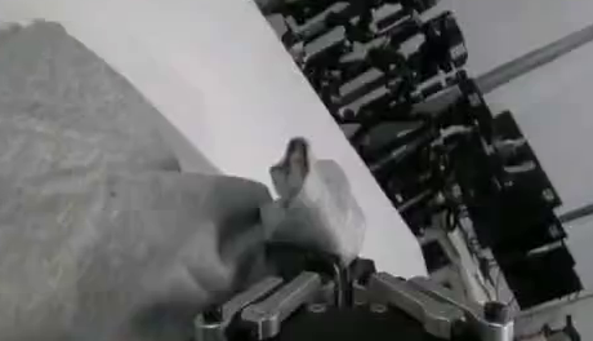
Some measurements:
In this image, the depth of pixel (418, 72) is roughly 1.26 m.
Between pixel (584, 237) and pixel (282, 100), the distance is 2.85 m.
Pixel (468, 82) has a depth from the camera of 1.42 m.
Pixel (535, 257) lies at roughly 1.91 m from the camera.
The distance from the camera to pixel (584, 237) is 2.62 m.
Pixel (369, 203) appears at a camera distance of 0.67 m.
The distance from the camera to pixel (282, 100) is 0.51 m.
